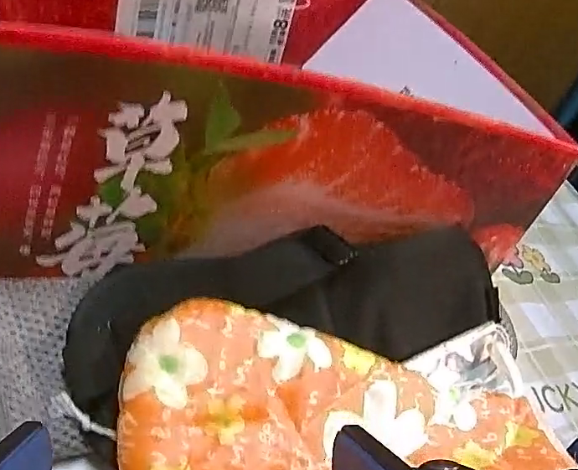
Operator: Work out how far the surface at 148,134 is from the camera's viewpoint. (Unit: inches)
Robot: From the lens, the surface at 148,134 is about 8.1 inches away.
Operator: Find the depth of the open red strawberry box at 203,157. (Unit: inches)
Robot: The scene depth at the open red strawberry box at 203,157 is 8.8 inches.
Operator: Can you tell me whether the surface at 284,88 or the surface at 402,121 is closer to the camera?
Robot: Comparing the surface at 284,88 and the surface at 402,121, the smaller distance from the camera belongs to the surface at 284,88.
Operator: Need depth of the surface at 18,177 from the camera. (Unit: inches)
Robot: The z-distance from the camera to the surface at 18,177 is 7.8 inches.
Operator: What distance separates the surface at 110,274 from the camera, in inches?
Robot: The surface at 110,274 is at a depth of 9.1 inches.
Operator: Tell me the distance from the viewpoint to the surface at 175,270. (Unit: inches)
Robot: The distance between the lens and the surface at 175,270 is 9.4 inches.
